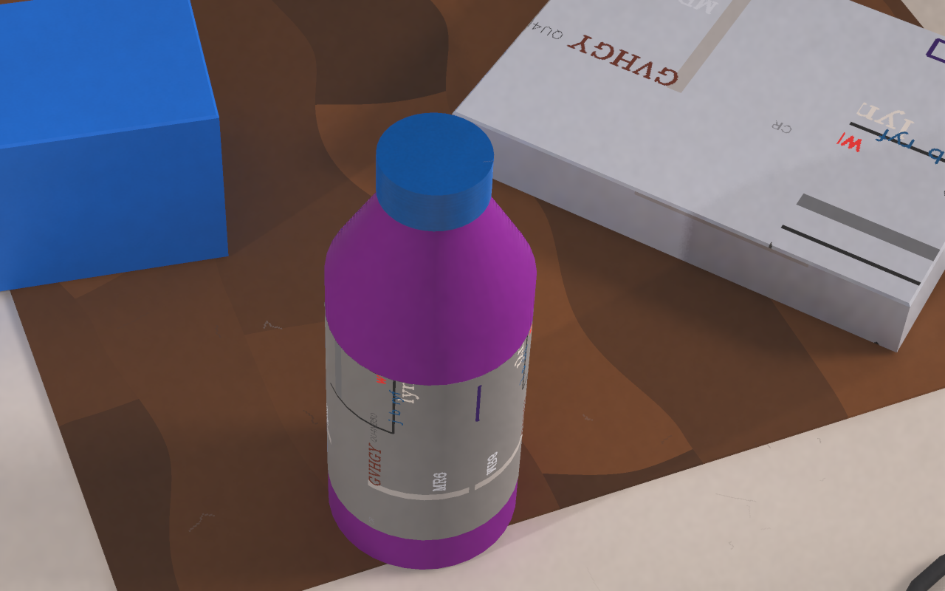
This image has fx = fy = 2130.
farther target (point [533, 401], the bottle at [427, 352]): point [533, 401]
distant one of point [842, 114], point [478, 476]: point [842, 114]
the bottle at [427, 352] / point [221, 84] distance: 24.2 cm
point [141, 210] observed depth: 68.3 cm
point [129, 210] distance from viewpoint: 68.1 cm
